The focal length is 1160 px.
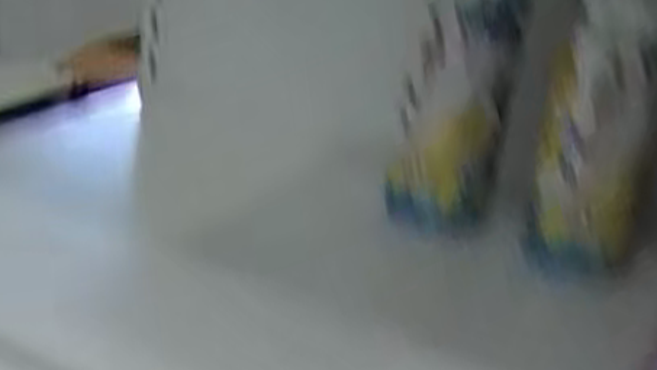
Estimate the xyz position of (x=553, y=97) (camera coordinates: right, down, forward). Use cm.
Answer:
(10.1, -3.9, 53.6)

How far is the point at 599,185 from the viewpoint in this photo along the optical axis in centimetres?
51.8

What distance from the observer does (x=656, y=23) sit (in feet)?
1.612

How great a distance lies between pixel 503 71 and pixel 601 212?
8.0cm

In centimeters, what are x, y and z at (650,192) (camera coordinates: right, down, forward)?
(14.2, 0.4, 53.0)

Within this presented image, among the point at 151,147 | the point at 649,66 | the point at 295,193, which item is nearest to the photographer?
the point at 649,66

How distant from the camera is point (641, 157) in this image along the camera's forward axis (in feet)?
1.697

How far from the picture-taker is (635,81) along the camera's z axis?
1.641 ft

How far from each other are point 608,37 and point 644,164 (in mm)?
59

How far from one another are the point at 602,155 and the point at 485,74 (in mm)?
68

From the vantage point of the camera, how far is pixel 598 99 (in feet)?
1.664

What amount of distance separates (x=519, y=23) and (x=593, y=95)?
5.2cm

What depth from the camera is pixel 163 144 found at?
0.753 metres

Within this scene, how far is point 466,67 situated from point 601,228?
94mm

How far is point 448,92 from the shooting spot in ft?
1.803

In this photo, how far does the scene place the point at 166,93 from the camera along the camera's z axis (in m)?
0.689

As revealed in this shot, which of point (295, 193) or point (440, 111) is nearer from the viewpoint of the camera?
point (440, 111)

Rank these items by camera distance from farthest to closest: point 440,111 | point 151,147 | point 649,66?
point 151,147
point 440,111
point 649,66

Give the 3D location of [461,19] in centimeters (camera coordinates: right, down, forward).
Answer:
(5.9, -7.3, 52.4)

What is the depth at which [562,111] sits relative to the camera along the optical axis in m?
0.529

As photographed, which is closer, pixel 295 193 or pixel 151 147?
pixel 295 193

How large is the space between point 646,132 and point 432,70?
9.7 centimetres
